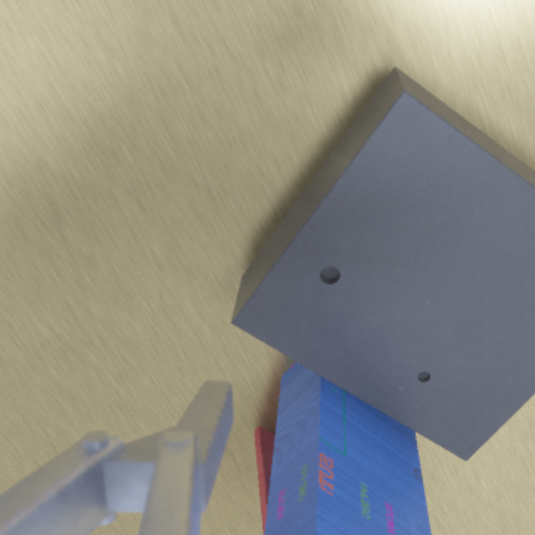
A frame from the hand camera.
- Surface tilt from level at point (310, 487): 90°
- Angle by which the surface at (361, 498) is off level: 90°
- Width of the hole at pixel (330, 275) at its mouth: 0.3 in
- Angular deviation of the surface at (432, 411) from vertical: 90°
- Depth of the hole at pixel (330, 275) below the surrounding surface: 0.2 in
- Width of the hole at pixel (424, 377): 0.2 in
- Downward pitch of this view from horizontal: 64°
